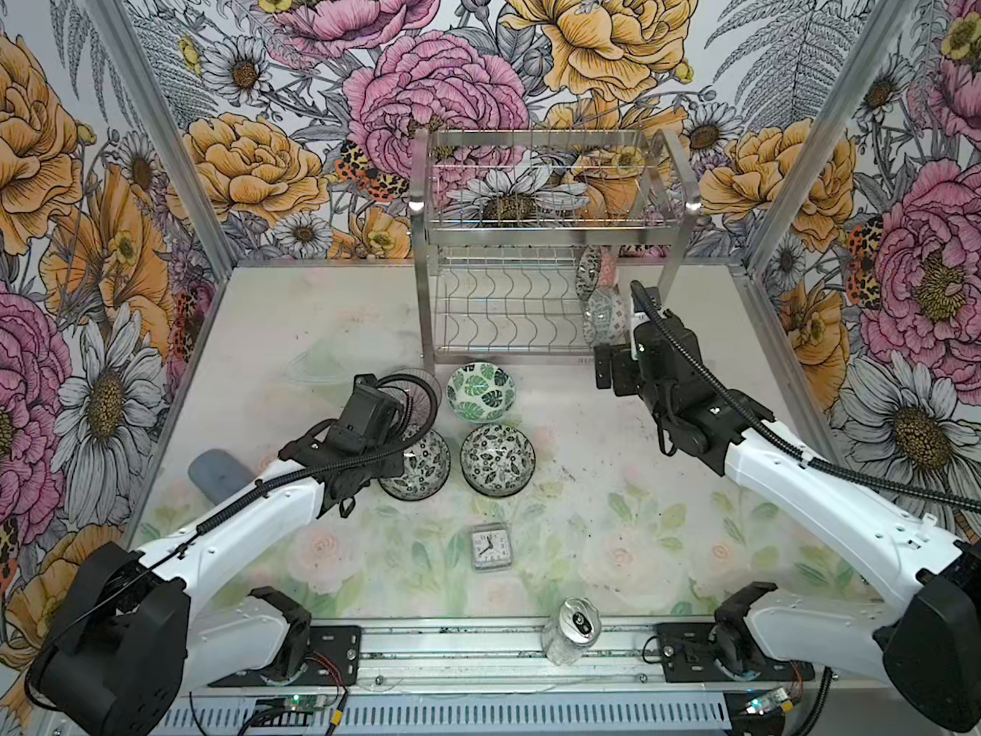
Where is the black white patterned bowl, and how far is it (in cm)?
(497, 460), 90.5 cm
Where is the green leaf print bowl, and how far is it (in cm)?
(476, 392), 100.6 cm
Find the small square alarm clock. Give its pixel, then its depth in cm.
(489, 542), 83.2 cm
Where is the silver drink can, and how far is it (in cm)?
(578, 621), 65.8 cm
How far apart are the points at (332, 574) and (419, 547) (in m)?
0.13
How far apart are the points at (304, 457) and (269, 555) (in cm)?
33.6
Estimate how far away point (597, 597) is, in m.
0.81
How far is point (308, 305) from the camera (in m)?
1.15
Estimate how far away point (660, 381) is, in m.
0.63
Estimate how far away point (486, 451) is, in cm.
90.4
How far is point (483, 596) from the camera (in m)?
0.81
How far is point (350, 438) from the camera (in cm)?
66.5
